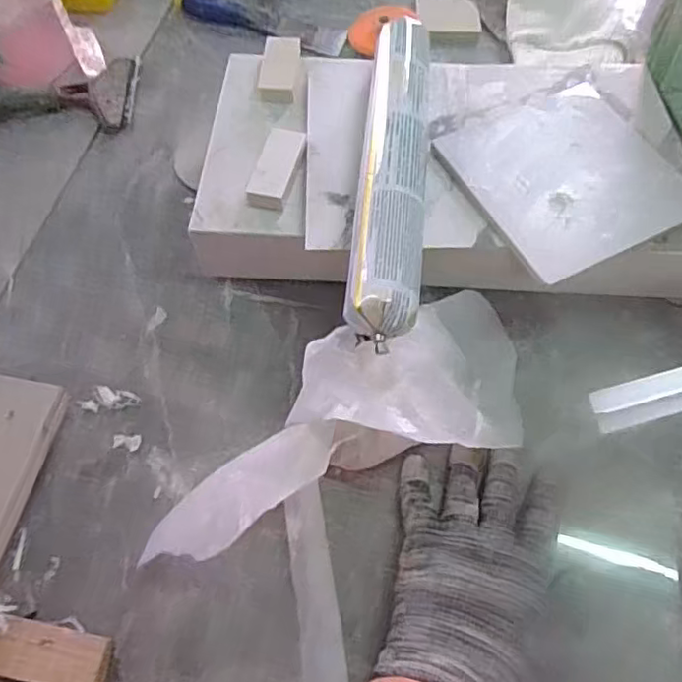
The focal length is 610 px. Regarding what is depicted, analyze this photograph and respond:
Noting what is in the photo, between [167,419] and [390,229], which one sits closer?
[390,229]

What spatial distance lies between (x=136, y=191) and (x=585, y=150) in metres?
0.38

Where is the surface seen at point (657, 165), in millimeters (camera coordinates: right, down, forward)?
(244, -135, 450)

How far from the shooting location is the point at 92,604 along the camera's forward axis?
397mm

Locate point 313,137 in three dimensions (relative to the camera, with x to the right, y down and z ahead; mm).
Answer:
(-21, -163, 473)

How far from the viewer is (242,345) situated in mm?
477

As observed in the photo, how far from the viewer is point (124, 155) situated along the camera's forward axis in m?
0.56

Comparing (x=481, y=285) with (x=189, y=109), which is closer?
(x=481, y=285)

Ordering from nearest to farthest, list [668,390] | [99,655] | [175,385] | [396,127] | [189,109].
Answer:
[668,390] < [99,655] < [396,127] < [175,385] < [189,109]

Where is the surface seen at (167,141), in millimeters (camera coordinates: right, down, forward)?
(-165, -192, 572)

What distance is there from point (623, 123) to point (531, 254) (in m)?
0.16

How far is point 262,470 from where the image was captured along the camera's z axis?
37.8cm

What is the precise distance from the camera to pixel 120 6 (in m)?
0.66

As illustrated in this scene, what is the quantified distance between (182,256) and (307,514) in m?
0.24

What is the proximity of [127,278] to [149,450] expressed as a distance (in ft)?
0.49

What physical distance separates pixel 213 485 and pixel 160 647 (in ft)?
0.34

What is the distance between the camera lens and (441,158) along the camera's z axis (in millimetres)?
455

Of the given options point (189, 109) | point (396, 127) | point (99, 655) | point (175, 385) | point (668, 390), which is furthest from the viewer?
point (189, 109)

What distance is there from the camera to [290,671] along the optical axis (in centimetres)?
37.9

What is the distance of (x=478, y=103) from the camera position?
19.32 inches

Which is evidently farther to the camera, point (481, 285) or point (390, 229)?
point (481, 285)

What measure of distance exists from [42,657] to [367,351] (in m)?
0.26

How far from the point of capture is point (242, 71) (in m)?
0.51
